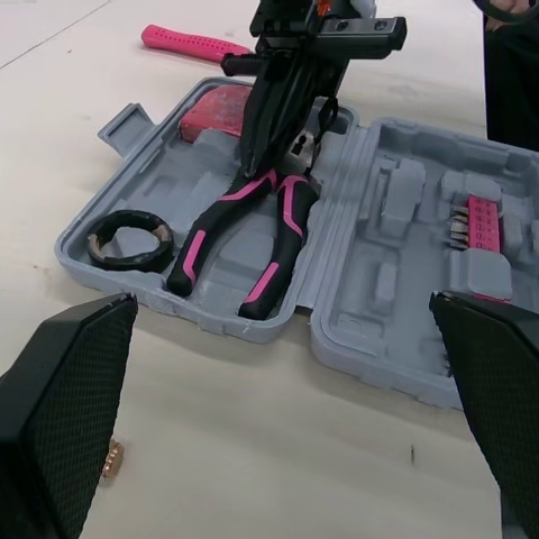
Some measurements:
### How far should the jaws open to grab the black tape roll, in cm?
4.2 centimeters

### Quick one: the black tape roll or the pliers, which is farther out from the camera?
the pliers

